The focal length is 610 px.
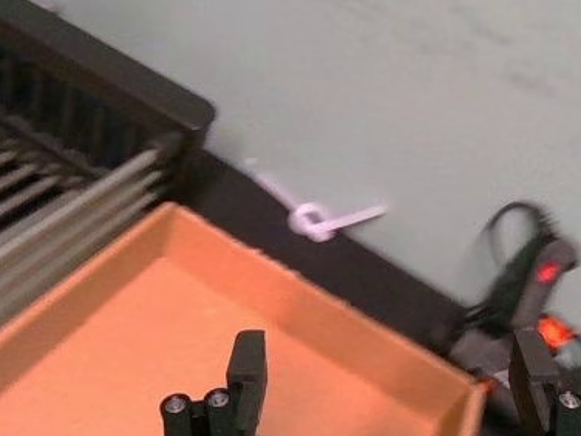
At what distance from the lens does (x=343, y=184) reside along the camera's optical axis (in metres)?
0.43

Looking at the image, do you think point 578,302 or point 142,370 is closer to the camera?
point 142,370

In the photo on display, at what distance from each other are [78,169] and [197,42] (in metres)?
0.12

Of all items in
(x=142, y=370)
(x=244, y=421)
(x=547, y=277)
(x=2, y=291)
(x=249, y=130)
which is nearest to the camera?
(x=244, y=421)

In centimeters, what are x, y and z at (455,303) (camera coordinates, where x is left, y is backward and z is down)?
(-11.6, -42.6, 6.1)

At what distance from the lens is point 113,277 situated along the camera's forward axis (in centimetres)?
33.5

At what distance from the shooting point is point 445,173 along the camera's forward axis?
387 millimetres

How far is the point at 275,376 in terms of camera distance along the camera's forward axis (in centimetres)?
34.0

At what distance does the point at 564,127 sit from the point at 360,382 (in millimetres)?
189

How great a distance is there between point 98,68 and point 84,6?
0.15 meters

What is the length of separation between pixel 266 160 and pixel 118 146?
0.369ft

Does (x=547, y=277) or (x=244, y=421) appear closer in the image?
(x=244, y=421)

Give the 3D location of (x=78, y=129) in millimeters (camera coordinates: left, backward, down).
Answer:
(131, -393, -56)

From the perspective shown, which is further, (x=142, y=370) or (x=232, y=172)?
(x=232, y=172)

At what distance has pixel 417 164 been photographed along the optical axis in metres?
0.39

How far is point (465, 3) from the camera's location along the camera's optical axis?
33.0 cm

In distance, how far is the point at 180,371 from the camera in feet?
1.07

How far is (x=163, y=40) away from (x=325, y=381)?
26.8 centimetres

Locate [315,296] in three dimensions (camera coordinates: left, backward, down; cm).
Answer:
(-1.5, -34.3, 4.3)

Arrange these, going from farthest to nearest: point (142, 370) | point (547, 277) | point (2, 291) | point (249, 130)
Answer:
1. point (249, 130)
2. point (547, 277)
3. point (142, 370)
4. point (2, 291)

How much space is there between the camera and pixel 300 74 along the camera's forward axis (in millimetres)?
407

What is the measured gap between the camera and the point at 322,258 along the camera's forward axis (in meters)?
0.42

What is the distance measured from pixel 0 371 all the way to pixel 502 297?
27.4cm
